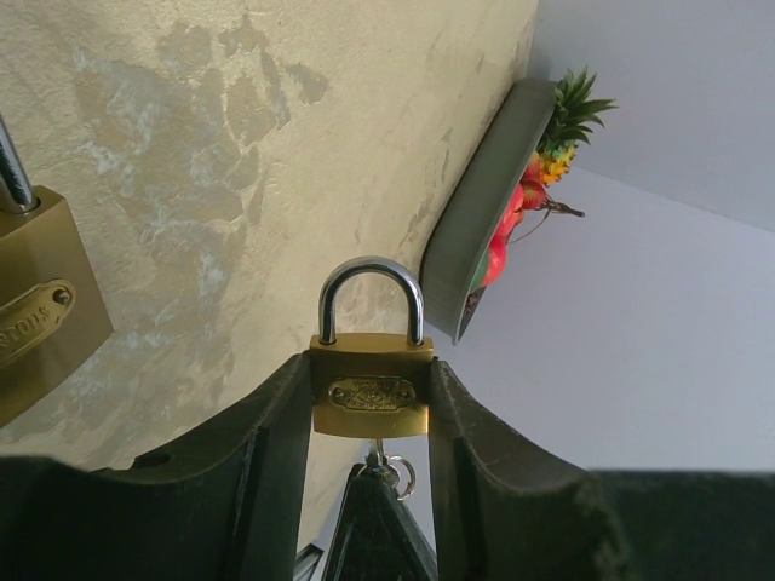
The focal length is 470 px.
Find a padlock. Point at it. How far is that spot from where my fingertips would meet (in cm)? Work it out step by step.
Where the fingertips would meet: pixel (369, 372), depth ≈ 14.8 cm
Padlock: pixel (369, 375), depth ≈ 14.0 cm
Forward = object depth - fingertip depth = 14.0 - 14.8 = -0.8 cm
Right of the fingertips ≈ 0.1 cm
Down from the fingertips ≈ 0.0 cm
Distance = sqrt(forward^2 + right^2 + down^2) = sqrt((-0.8)^2 + 0.1^2 + 0.0^2) = 0.8 cm
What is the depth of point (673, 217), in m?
0.76
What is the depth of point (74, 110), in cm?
11.1
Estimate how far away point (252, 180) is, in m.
0.19
